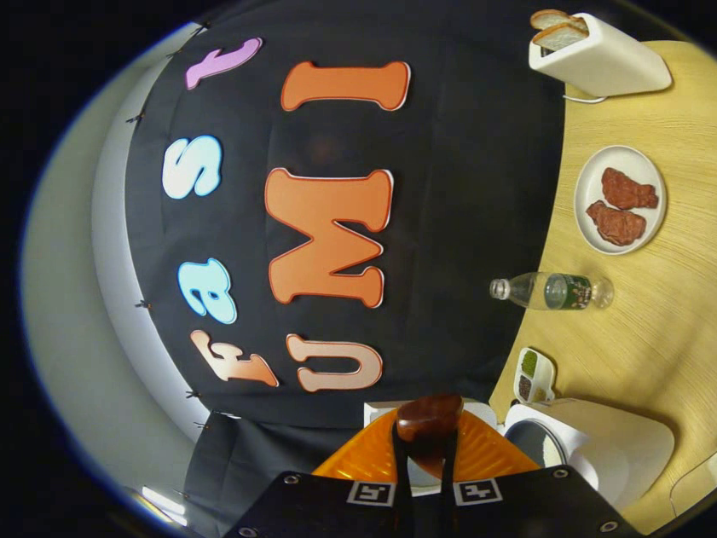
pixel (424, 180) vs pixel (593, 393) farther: pixel (424, 180)
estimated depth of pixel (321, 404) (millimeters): 909
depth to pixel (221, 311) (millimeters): 781
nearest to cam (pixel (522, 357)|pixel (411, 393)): pixel (522, 357)
